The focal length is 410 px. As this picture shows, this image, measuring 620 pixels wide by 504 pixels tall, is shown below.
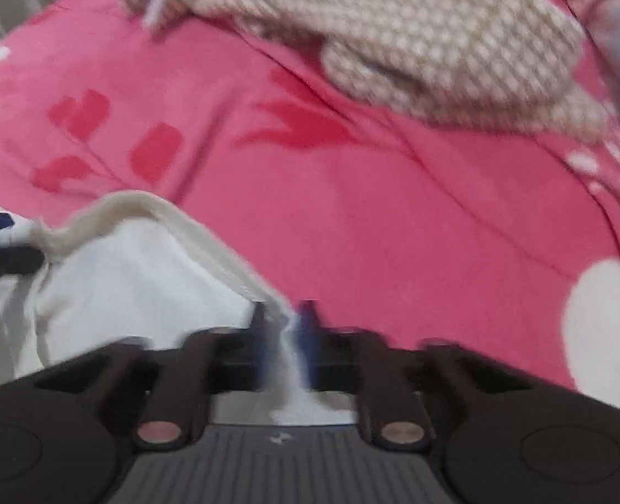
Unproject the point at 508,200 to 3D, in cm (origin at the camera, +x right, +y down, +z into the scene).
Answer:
(10.8, -2.6, 20.5)

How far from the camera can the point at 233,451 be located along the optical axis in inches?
2.17

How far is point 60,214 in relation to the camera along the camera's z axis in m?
0.225

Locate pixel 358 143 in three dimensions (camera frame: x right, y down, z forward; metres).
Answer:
(0.029, -0.063, 0.235)

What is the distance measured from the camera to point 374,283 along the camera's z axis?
186 millimetres

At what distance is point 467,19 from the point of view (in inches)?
7.92

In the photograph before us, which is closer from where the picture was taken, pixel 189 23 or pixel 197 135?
pixel 197 135

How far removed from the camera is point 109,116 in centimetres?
27.6

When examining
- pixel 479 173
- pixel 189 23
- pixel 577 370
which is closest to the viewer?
pixel 577 370

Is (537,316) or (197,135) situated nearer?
(537,316)

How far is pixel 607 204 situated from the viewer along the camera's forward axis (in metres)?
0.195

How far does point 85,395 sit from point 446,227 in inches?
7.00

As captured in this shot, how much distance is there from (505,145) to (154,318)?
0.707 feet

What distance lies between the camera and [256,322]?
11.3 centimetres

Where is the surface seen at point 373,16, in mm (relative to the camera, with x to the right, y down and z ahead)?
(43, -147, 229)

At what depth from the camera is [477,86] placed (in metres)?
0.208

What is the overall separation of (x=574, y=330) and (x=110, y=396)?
0.617 feet

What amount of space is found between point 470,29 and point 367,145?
0.094 m

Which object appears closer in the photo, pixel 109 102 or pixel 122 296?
pixel 122 296

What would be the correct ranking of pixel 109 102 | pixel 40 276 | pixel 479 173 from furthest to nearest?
pixel 109 102 > pixel 479 173 > pixel 40 276

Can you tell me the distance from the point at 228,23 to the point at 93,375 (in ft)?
1.149

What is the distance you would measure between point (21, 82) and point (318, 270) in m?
0.363

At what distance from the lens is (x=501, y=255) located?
18.8 centimetres
